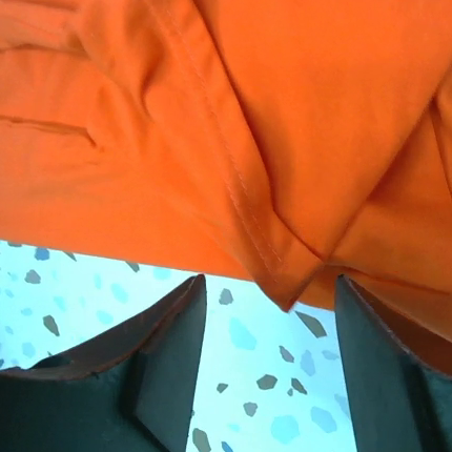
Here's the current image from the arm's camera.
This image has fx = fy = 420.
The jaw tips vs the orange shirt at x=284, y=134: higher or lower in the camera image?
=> lower
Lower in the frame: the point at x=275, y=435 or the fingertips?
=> the point at x=275, y=435
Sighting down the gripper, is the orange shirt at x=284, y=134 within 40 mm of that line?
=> yes
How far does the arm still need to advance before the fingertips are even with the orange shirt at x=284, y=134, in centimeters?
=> 6.1 cm
